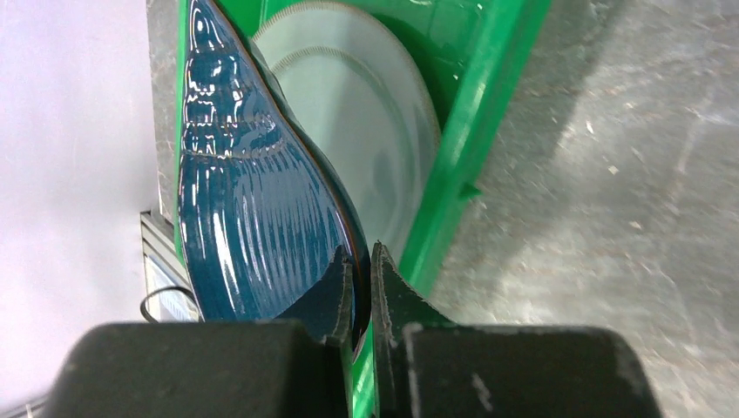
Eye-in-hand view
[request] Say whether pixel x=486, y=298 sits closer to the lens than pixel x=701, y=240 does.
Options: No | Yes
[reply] No
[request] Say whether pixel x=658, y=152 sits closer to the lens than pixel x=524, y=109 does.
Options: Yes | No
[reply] Yes
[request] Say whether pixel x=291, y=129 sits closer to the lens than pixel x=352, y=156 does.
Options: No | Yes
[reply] Yes
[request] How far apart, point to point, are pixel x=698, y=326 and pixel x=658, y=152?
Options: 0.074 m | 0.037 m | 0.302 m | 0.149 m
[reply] 0.074 m
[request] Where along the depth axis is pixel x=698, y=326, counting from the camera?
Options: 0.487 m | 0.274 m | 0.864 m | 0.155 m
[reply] 0.155 m
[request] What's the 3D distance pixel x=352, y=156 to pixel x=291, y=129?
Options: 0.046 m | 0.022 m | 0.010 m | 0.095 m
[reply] 0.095 m
